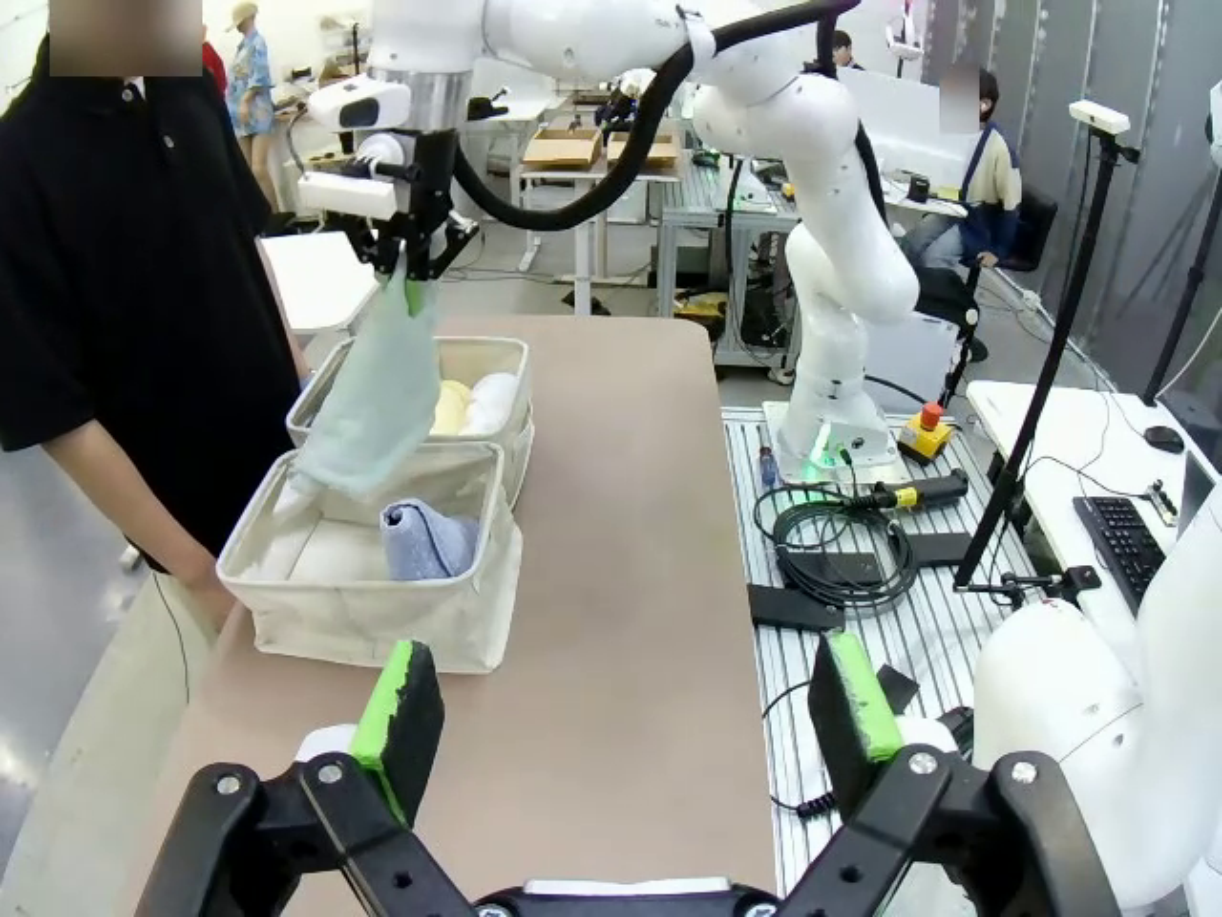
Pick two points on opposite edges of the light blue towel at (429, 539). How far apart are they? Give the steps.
Physical size ≈ 6.5 cm
Endpoints: (429, 507), (429, 579)
Size in the image = 579 - 507 = 72 px
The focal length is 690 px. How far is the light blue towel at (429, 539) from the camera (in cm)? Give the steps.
Distance = focal length · physical size / size in the image = 690 · 6.5 / 72 = 62.3 cm
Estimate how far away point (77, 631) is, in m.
1.623
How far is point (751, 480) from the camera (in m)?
1.141
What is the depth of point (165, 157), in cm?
59.7
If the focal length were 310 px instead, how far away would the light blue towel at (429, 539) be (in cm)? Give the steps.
Distance = focal length · physical size / size in the image = 310 · 6.5 / 72 = 28.0 cm
